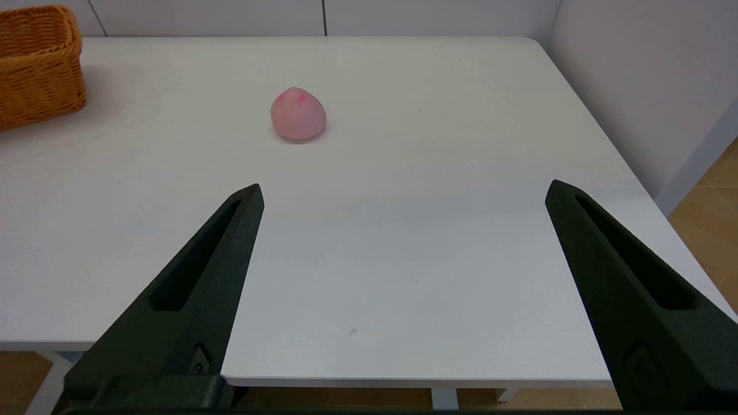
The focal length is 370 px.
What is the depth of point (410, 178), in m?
0.39
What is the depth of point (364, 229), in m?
0.34
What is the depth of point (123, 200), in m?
0.37
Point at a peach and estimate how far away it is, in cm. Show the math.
Pixel: (298, 114)
Edge pixels: (285, 90), (310, 140)
Size in pixels = √((310 - 285)² + (140 - 90)²) = 56 px
Actual size ≈ 6.3 cm
Depth = focal length · actual size / size in pixels = 370 · 6.3 / 56 = 41.6 cm
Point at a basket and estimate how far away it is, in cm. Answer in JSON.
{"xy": [37, 64], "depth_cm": 43.0}
